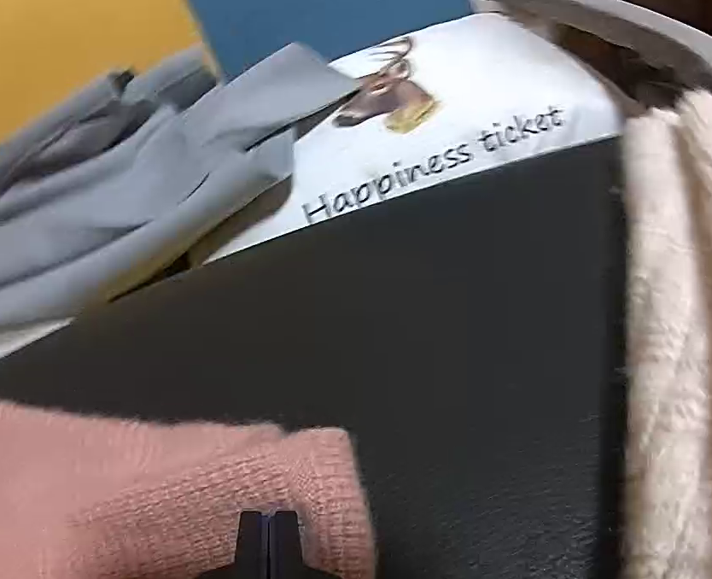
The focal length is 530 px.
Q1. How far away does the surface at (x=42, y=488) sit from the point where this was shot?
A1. 0.131 m

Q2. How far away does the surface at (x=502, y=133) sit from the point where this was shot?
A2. 0.474 m

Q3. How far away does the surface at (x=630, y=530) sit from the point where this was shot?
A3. 0.094 m

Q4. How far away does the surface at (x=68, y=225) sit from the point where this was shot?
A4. 0.458 m

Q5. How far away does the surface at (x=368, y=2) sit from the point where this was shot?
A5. 0.638 m

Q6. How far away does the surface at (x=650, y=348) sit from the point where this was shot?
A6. 0.122 m

